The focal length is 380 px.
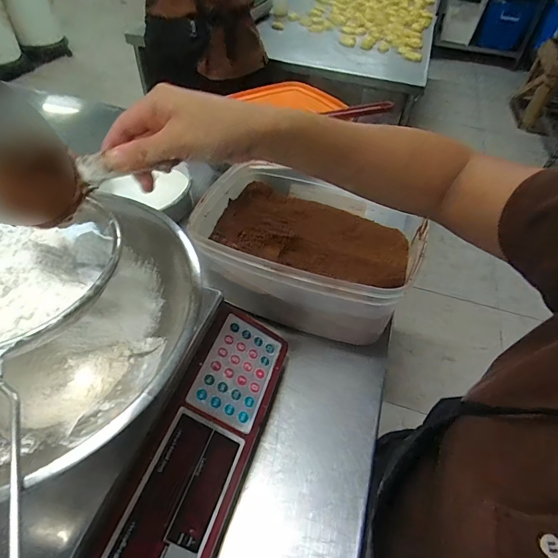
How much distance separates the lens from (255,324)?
47.0cm

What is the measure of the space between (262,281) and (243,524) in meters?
0.264

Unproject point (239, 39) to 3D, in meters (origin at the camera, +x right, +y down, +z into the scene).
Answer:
(-0.113, -0.680, 1.067)

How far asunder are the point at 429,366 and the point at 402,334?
15.3cm

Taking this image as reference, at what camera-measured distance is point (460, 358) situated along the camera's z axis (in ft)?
4.825

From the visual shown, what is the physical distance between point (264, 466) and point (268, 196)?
395 millimetres

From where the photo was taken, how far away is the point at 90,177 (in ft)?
0.945

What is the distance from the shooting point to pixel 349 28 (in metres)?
1.629

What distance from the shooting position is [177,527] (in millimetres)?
337

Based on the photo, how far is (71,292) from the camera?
311mm

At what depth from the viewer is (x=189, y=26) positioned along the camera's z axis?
1019 mm

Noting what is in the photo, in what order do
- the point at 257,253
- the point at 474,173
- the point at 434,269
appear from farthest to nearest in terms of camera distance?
the point at 434,269 → the point at 257,253 → the point at 474,173

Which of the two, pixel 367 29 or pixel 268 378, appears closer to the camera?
pixel 268 378

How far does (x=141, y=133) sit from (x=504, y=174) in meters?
0.301

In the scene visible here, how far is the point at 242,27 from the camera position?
104.2cm

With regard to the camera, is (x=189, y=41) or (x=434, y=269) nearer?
(x=189, y=41)

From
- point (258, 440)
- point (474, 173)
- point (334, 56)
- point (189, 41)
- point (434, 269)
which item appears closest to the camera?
point (474, 173)

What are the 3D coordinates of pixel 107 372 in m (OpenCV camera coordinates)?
(-0.163, 0.089, 0.358)

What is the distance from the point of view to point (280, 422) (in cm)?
45.0

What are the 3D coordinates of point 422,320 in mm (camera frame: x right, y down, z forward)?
(581, 166, 1519)

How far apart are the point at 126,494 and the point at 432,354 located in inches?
53.91

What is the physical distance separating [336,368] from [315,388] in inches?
1.68

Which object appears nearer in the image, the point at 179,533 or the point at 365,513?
the point at 179,533
